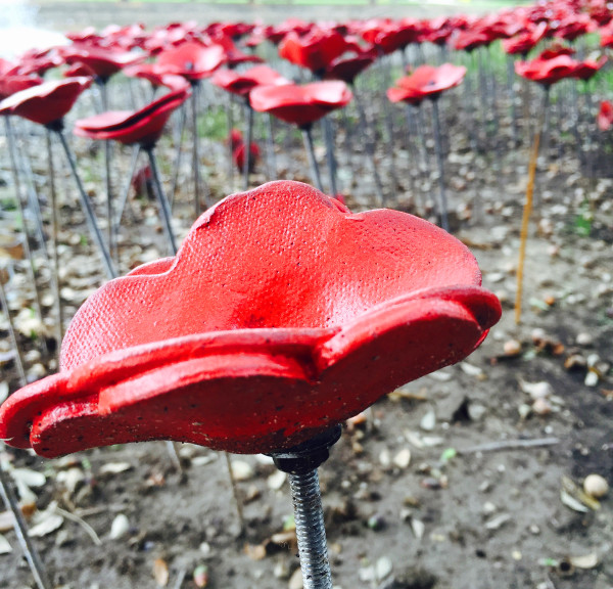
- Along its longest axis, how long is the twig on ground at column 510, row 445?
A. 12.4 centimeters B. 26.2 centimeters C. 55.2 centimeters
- A
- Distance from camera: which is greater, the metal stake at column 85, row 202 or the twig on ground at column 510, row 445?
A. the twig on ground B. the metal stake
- A
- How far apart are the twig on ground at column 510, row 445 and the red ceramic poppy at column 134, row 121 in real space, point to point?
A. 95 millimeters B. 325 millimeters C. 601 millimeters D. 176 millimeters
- C
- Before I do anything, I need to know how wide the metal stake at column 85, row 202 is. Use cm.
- 0.9 centimeters.
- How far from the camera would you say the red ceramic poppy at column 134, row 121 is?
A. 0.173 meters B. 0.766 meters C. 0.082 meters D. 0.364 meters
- B
